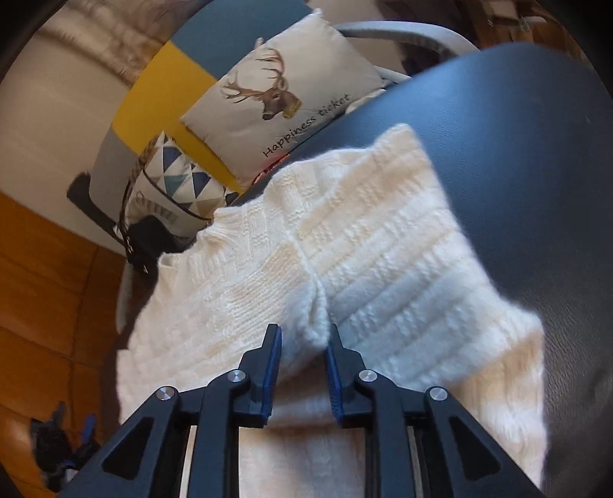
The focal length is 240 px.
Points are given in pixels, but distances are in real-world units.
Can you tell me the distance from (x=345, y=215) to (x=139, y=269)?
35.98 inches

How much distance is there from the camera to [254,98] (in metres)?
0.476

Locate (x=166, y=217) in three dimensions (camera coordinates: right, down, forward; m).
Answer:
(-0.459, -0.172, 0.695)

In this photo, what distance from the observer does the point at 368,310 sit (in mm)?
113

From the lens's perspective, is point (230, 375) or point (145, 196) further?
point (145, 196)

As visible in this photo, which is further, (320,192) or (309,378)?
(320,192)

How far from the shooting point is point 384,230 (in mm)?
121

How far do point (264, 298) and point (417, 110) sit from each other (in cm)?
20.7

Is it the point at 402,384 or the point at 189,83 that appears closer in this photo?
the point at 402,384

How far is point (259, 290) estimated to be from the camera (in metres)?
0.154

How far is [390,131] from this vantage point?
4.83 inches

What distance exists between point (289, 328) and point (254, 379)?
0.046 meters

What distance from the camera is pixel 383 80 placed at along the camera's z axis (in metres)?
0.466

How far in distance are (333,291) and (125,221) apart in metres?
0.931

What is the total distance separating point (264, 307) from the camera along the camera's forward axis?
0.146 metres

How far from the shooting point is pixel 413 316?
0.095m

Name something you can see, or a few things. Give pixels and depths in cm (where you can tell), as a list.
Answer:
- white sweater (345,276): 12.7 cm
- deer (280,96): 47.4 cm
- dark leather seat (536,153)

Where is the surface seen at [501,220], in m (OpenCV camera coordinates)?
(0.111, -0.026, 0.094)
